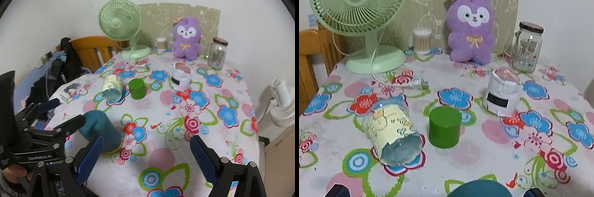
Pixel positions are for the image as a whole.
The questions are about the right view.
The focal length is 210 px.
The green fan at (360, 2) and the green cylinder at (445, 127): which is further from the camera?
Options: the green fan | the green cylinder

the green fan

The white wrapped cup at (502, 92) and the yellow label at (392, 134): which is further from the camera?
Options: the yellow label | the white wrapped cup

the white wrapped cup

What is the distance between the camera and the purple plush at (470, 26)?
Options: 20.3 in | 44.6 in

20.3 in

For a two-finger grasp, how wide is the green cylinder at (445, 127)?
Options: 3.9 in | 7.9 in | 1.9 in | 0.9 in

1.9 in

